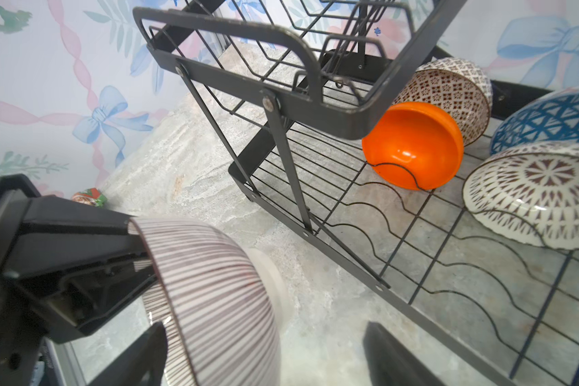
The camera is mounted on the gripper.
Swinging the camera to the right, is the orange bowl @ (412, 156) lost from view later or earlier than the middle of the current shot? Later.
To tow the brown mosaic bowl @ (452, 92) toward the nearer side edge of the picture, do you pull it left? No.
